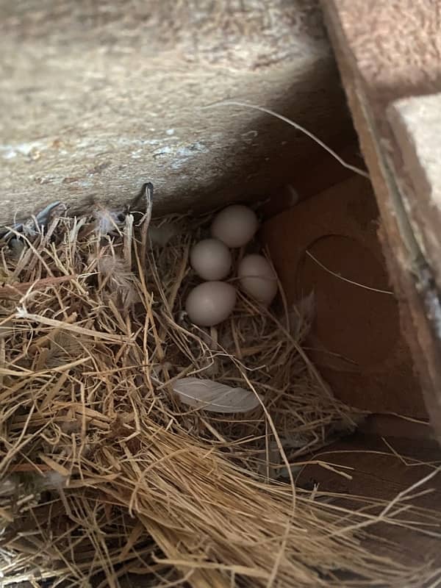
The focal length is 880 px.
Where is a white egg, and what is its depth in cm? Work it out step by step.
Position in the image: (210, 303)
Edges: (188, 315), (235, 289)
Size in pixels = sqrt((235 - 188)**2 + (315 - 289)**2) = 54 px
Physical size ~ 2.2 cm
Distance = focal length * physical size / size in pixels = 880 * 2.2 / 54 = 35.9 cm
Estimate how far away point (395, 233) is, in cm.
26.0
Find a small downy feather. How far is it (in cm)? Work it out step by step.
Position in the image: (214, 395)
Edges: (173, 387), (259, 403)
Size in pixels = sqrt((259 - 173)**2 + (403 - 387)**2) = 87 px
Physical size ~ 3.5 cm
Distance = focal length * physical size / size in pixels = 880 * 3.5 / 87 = 35.4 cm
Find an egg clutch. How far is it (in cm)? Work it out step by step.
Position in the image: (220, 269)
Edges: (212, 325), (244, 206)
Size in pixels = sqrt((244 - 212)**2 + (325 - 206)**2) = 123 px
Physical size ~ 5.2 cm
Distance = focal length * physical size / size in pixels = 880 * 5.2 / 123 = 37.2 cm
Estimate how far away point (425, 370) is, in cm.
26.2
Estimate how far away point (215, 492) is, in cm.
29.4
